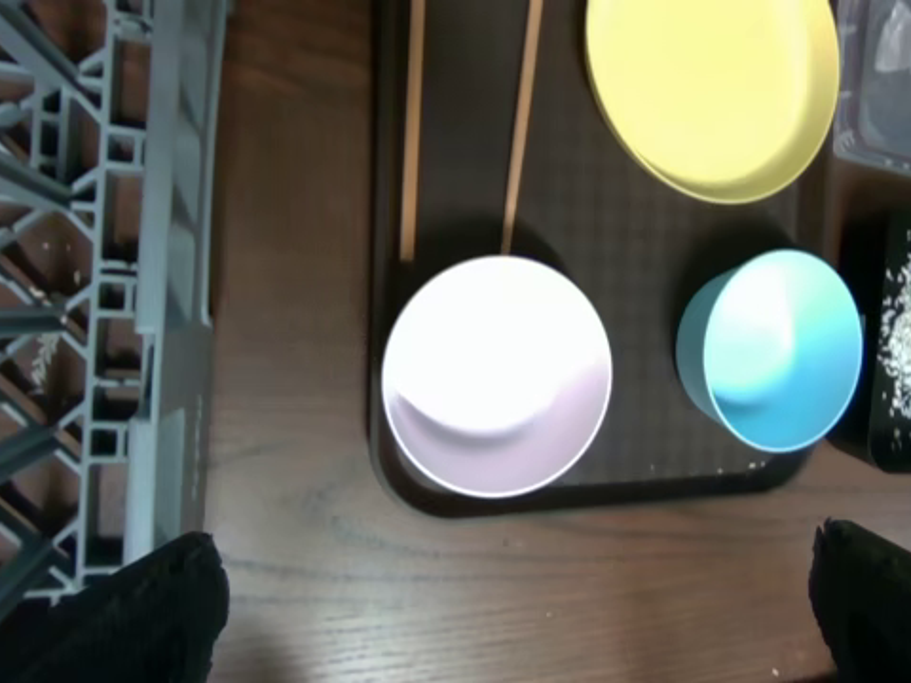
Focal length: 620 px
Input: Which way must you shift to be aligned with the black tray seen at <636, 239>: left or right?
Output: Right!
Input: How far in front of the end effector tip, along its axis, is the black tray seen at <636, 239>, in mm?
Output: Close to 298 millimetres.
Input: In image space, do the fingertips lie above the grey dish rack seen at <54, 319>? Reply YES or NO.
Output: NO.
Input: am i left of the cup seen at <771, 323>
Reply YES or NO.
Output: YES
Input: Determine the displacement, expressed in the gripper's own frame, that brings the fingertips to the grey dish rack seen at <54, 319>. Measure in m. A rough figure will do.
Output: The gripper should go 0.20 metres to the left, 0.04 metres down and 0.17 metres forward.
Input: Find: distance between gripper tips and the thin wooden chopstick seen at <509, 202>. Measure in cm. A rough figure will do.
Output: Around 28 centimetres, I'd say.
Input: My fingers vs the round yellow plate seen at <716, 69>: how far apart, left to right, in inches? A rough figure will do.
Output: About 5 inches to the right.
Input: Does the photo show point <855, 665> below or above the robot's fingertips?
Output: In the photo, point <855, 665> is below the robot's fingertips.
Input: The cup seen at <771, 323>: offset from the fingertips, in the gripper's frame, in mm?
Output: The fingertips will meet the cup seen at <771, 323> after a gripper-frame move of 173 millimetres to the right, 95 millimetres down and 299 millimetres forward.
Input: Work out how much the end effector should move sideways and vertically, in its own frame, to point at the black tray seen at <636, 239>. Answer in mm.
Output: The in-plane displacement from the gripper axis to the black tray seen at <636, 239> amounts to 79 millimetres to the right and 38 millimetres down.
